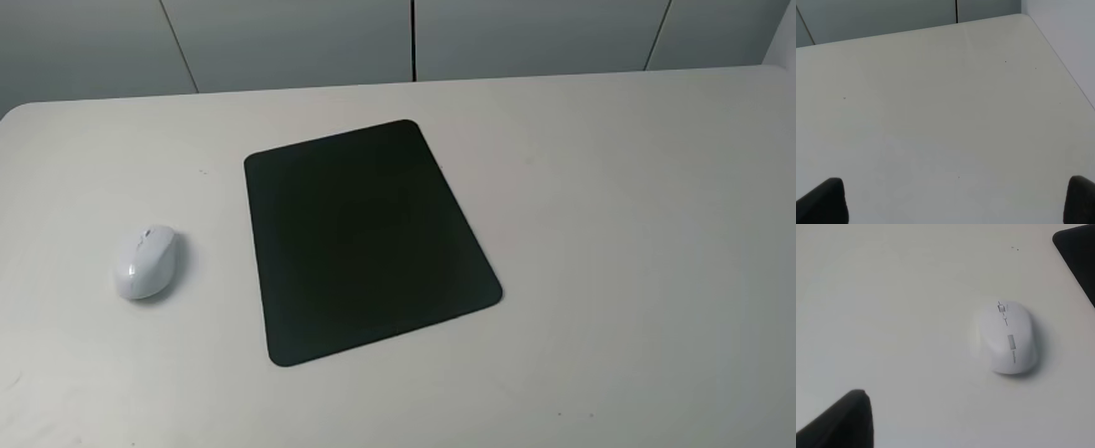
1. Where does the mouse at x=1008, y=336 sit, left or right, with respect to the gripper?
Right.
